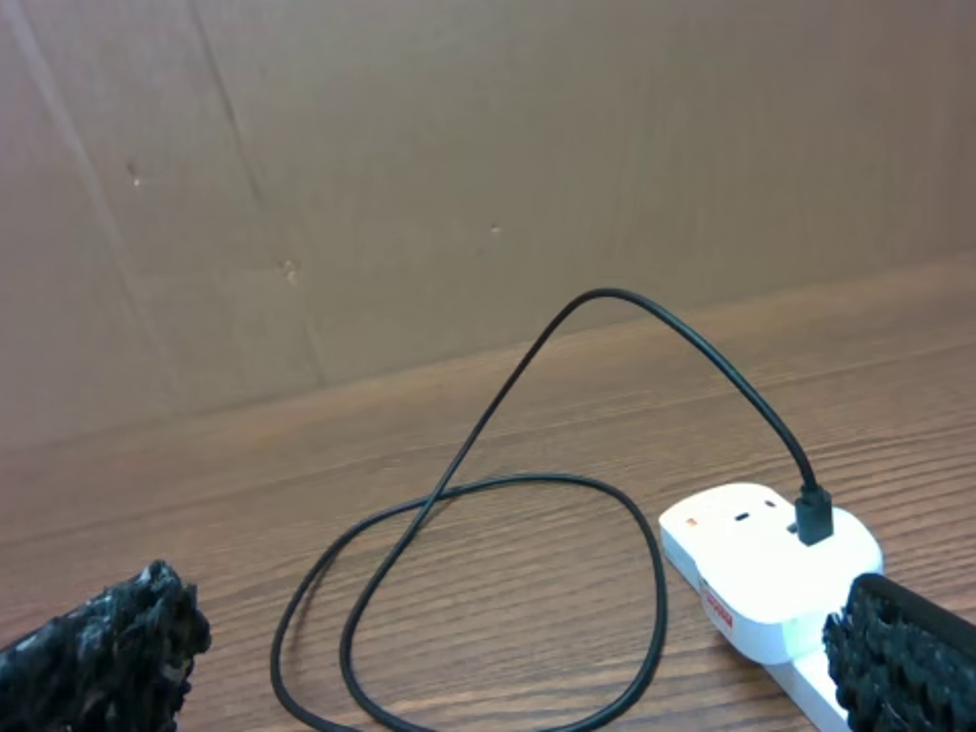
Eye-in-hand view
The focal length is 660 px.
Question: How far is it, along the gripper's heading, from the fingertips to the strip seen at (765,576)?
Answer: 0.130 meters

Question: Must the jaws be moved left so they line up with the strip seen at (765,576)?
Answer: No

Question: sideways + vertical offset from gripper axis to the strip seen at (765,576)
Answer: 0.094 meters right, 0.114 meters down

